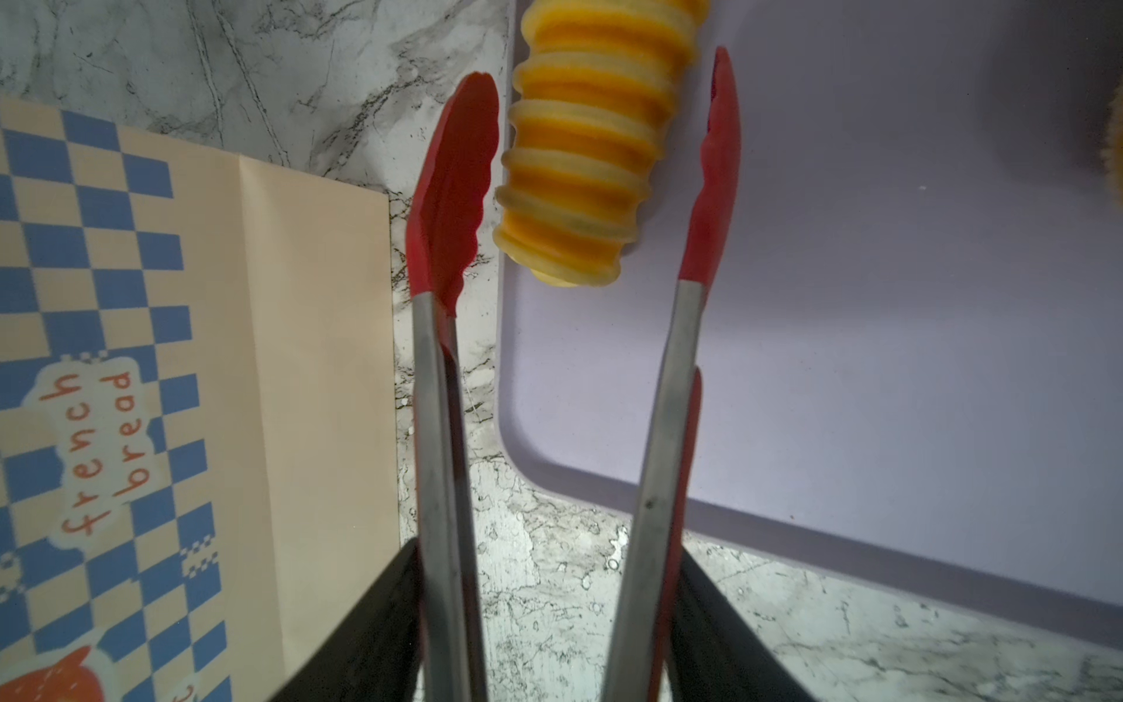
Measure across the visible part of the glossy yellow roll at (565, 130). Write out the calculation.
Actual size ≈ 5.9 cm
Edge pixels: (510, 121), (662, 147)
Size in pixels = √((662 − 510)² + (147 − 121)²) = 154 px
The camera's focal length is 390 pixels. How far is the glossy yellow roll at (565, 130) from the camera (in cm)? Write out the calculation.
Distance = focal length × actual size / size in pixels = 390 × 5.9 / 154 = 14.9 cm
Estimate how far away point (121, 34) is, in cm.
30.4
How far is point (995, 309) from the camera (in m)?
0.135
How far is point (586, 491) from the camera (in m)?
0.194
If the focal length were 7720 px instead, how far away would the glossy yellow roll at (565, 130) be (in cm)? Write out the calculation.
Distance = focal length × actual size / size in pixels = 7720 × 5.9 / 154 = 295.8 cm
